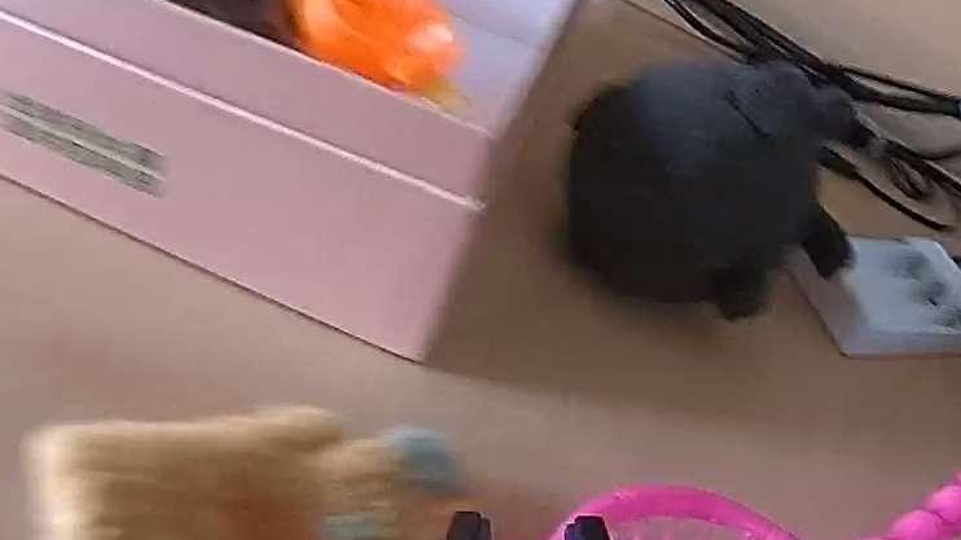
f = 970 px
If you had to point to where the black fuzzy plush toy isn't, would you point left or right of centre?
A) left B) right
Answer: A
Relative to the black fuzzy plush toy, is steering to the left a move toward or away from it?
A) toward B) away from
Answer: B
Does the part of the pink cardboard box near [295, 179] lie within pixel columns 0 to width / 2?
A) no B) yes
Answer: B
